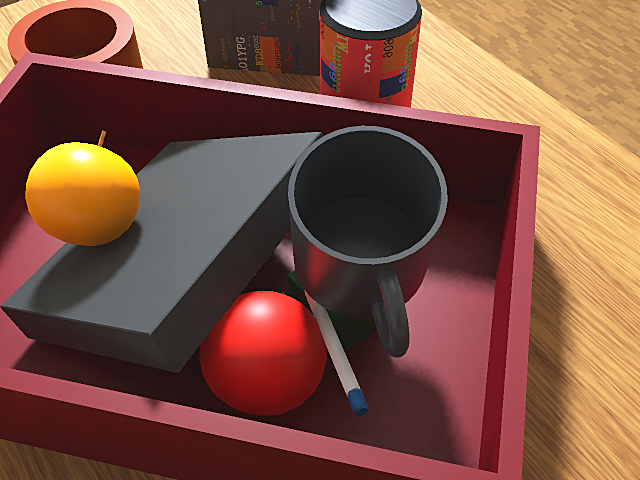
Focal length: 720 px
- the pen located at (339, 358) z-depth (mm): 390
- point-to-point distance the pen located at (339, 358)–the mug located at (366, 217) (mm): 96
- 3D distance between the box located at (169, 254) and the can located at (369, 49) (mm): 209
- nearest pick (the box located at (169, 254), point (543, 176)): box located at (169, 254)
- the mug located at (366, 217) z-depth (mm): 443
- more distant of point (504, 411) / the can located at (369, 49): can located at (369, 49)
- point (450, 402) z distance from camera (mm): 437
